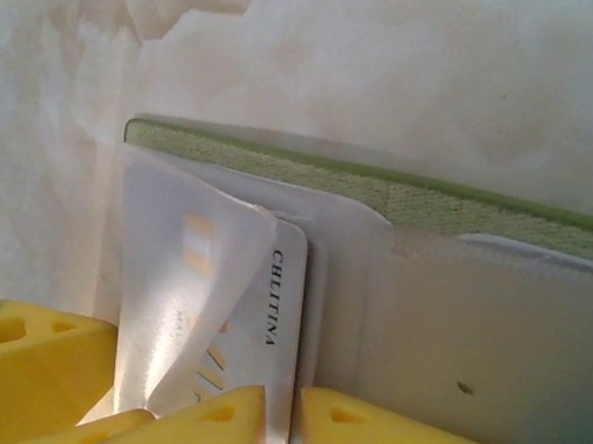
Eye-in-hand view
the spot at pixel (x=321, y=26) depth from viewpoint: 89 millimetres.
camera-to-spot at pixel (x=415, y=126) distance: 81 millimetres.
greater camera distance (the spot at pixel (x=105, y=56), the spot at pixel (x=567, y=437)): The spot at pixel (x=105, y=56).
